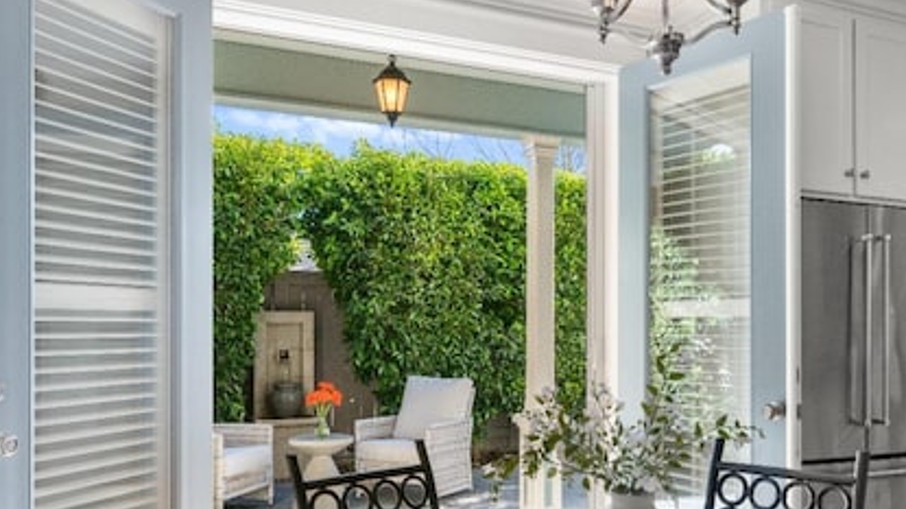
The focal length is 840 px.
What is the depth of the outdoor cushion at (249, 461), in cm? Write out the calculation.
Edges: (220, 459), (273, 459)
True size: about 34.4 cm
Size in pixels = 273 - 220 = 53 px
Distance from the camera = focal length * true size / size in pixels = 840 * 34.4 / 53 = 545.2 cm
